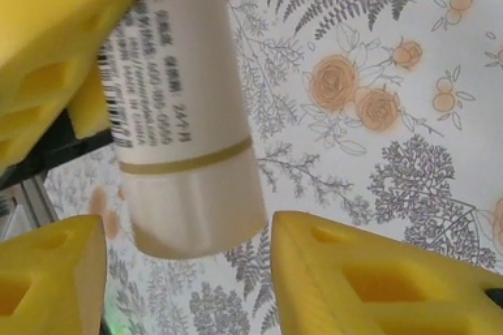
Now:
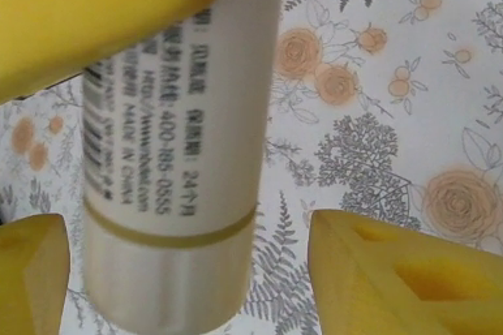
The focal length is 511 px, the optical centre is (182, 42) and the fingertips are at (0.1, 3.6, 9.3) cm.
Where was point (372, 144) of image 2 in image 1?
[425, 168]
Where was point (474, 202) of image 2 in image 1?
out of view
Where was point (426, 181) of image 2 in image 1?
[493, 204]
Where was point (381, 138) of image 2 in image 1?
[434, 161]
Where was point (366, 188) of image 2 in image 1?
[428, 219]
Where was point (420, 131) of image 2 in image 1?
[475, 146]
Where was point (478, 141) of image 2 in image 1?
out of view
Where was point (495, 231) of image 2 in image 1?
out of view
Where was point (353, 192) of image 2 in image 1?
[415, 226]
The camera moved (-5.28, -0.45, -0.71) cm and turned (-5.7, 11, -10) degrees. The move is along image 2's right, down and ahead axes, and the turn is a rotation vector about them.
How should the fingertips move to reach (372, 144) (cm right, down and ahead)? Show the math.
Match in image 1: (425, 168)
Lens distortion: small
Corrected for the turn = (425, 168) rotated by (5.7, -11, 10) degrees = (292, 138)
Shift in x = 292 - 372 = -80 px
Pixels from centre = 292 - 182 = 110 px
Depth = (focal length * move right - pixels from centre * move ahead) / shift = (511 * (-5.28) - 110 * (-0.71)) / (-80) = (-2698.08 - (-78.1)) / (-80) = -2619.98 / (-80) = 32.7 cm
Right of the camera = (x - centre x) * depth / focal length = (372 - 182) * 32.7 / 511 = 12.2 cm
Down from the camera = (y - centre y) * depth / focal length = (144 - 42) * 32.7 / 511 = 6.5 cm
Offset = (right, down, depth) - fingertips = (12.2, 6.5, 32.7) - (0.1, 3.6, 9.3) = (12.1, 2.9, 23.4) cm
Between the fingers? no
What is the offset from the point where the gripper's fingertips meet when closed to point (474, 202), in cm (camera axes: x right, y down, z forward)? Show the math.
Match in image 1: out of view, so can't triangulate
Depth ≈ 28.5 cm
Right of the camera ≈ 16.6 cm
Down from the camera ≈ 9.0 cm
Offset = (right, down, depth) - fingertips = (16.6, 9.0, 28.5) - (0.1, 3.6, 9.3) = (16.5, 5.4, 19.2) cm
Between the fingers? no
